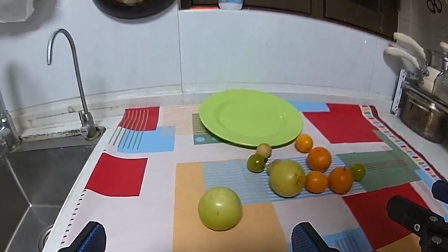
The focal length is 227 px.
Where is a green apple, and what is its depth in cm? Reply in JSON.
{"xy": [220, 208], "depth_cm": 23.9}
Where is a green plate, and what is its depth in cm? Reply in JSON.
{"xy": [250, 118], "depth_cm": 48.2}
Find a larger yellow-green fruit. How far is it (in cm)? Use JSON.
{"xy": [287, 177], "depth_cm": 27.4}
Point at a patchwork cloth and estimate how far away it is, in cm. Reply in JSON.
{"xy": [268, 233], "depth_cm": 24.6}
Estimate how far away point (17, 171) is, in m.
0.500
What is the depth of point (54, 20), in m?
0.408
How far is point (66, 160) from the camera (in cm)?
49.1
